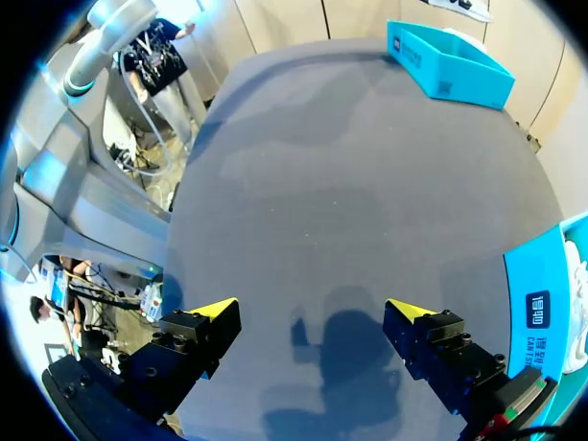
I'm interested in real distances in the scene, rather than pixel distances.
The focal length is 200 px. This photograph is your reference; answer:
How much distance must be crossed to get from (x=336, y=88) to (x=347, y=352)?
56.5 centimetres

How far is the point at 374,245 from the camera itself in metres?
0.269

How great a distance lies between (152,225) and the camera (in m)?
0.605

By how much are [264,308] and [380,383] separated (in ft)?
0.670

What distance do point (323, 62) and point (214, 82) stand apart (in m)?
1.958

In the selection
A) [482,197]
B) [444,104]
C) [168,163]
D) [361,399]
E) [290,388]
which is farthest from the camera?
[168,163]

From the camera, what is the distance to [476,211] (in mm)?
237

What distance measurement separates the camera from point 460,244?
22.9 centimetres

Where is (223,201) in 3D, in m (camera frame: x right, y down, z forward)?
(-0.135, -0.037, 0.372)

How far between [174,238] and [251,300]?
9.00 inches

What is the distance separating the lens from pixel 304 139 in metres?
0.381

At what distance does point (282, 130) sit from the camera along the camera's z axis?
16.11 inches

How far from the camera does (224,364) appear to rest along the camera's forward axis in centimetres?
25.3

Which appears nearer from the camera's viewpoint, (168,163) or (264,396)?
(264,396)

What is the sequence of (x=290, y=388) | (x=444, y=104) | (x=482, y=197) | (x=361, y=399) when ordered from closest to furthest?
1. (x=361, y=399)
2. (x=290, y=388)
3. (x=482, y=197)
4. (x=444, y=104)

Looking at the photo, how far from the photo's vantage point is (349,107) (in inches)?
15.45

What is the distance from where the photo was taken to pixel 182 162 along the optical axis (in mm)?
1735

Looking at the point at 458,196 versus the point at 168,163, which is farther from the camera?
the point at 168,163

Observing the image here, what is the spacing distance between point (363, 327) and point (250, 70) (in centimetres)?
88.1

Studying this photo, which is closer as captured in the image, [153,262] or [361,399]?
[361,399]

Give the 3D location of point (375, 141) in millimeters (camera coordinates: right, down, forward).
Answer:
(151, -152, 339)

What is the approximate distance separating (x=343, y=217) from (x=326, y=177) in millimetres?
79

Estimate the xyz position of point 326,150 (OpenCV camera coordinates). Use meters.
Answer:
(0.059, -0.132, 0.357)
